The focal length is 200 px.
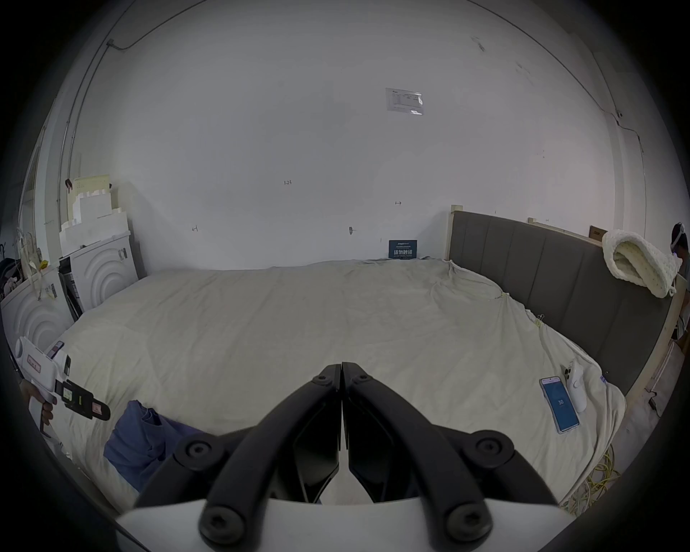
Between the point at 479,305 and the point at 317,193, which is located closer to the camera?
the point at 479,305

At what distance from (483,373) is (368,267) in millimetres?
742

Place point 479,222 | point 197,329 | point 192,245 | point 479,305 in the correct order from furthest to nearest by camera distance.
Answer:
1. point 192,245
2. point 479,222
3. point 479,305
4. point 197,329

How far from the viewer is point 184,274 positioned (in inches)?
39.38

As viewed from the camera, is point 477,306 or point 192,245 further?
point 192,245

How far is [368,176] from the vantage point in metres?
1.030

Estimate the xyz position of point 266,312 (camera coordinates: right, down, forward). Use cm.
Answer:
(-26.0, 11.8, 63.4)

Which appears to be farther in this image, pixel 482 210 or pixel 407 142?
pixel 482 210

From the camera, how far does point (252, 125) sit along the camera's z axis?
0.870 meters

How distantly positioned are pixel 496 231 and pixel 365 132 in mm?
833

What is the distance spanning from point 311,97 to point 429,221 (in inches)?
39.51

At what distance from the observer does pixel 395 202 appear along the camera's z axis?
1.090m

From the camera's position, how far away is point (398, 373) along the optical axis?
394 millimetres

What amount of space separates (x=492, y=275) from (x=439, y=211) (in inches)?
22.10

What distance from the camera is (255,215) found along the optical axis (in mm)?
1061

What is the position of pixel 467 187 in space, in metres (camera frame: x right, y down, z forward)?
(0.772, -0.562, 1.067)

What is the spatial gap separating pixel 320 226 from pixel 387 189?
0.431 meters

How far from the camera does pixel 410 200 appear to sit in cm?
108.9

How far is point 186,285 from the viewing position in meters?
0.838

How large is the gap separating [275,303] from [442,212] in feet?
3.482

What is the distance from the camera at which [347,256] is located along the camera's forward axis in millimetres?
1182

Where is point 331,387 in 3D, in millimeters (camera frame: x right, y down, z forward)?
(-6, 48, 81)

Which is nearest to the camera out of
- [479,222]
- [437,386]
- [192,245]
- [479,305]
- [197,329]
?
[437,386]
